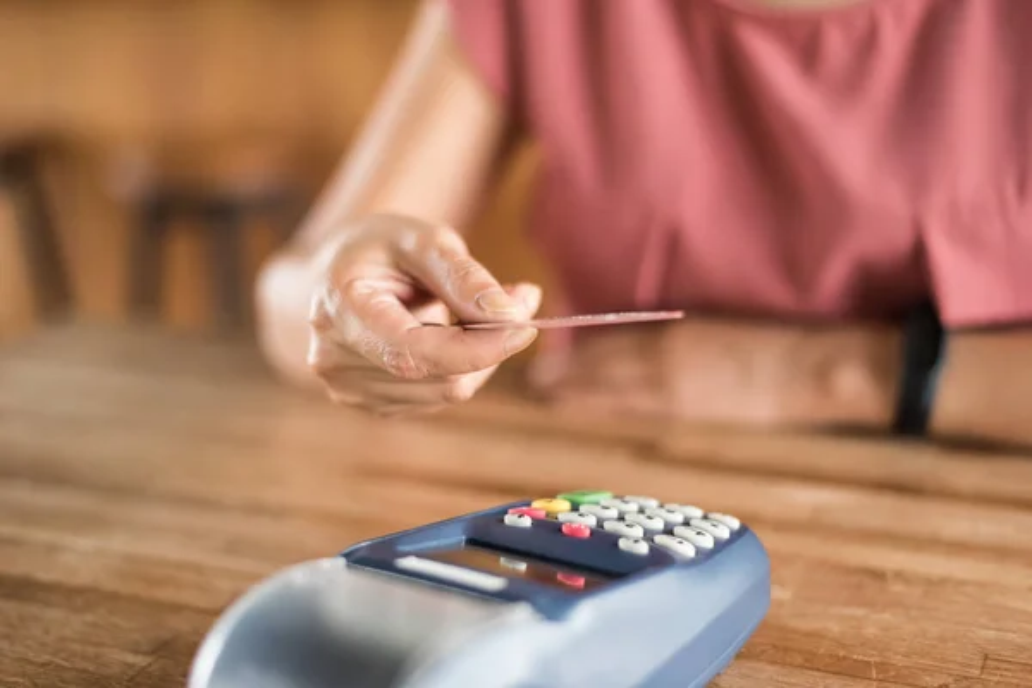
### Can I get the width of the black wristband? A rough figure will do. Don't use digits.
Eighteen millimetres

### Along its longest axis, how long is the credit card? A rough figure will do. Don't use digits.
Seventy-eight millimetres

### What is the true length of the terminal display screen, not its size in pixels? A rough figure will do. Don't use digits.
Sixty-four millimetres

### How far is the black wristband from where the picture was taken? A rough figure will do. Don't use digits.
Nine hundred sixteen millimetres

